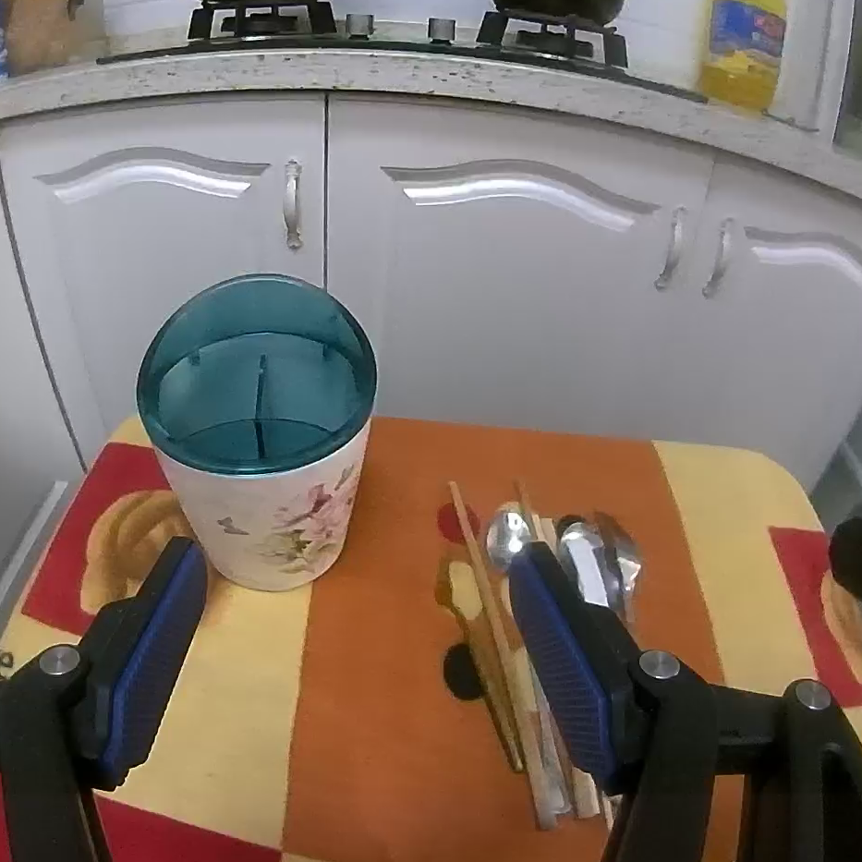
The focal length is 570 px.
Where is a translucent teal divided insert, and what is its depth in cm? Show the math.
Location: (259, 375)
Edge pixels: (139, 374), (376, 374)
Size in the image = 376 - 139 = 237 px
Real size ≈ 12.2 cm
Distance from the camera = focal length · real size / size in the image = 570 · 12.2 / 237 = 29.3 cm
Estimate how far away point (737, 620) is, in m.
0.298
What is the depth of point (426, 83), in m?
0.497
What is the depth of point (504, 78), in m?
0.482
